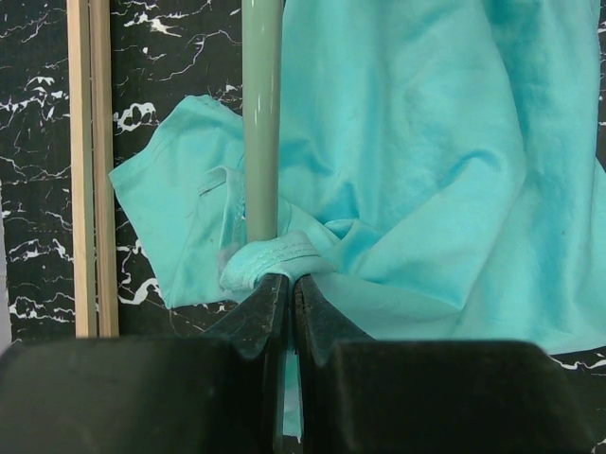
- What's the straight distance from the spot at pixel (293,110) over to the t-shirt at (426,143)?
- Estimated: 109 mm.
- The spot at pixel (208,126) vs the spot at pixel (397,336): is the first one nearer the camera? (yes/no)
- No.
- Based on this photo, what's the distance between the spot at pixel (581,69) and the spot at pixel (397,336)?
- Estimated: 214 mm.
- Which one's further back, the spot at pixel (298,168) or the spot at pixel (512,114)?
- It's the spot at pixel (298,168).
- What's the camera depth reading for the t-shirt at (426,143)?
- It's roughly 260 mm from the lens.
- Q: distance between the spot at pixel (298,168) and the spot at pixel (22,313)?
- Roughly 346 mm in a straight line.
- how far is it the spot at pixel (512,114) to the spot at pixel (208,126)
- Approximately 228 mm.
- I'm trying to figure out if the spot at pixel (22,313) or the spot at pixel (293,110) is closer to the camera. Which?
- The spot at pixel (293,110), I think.
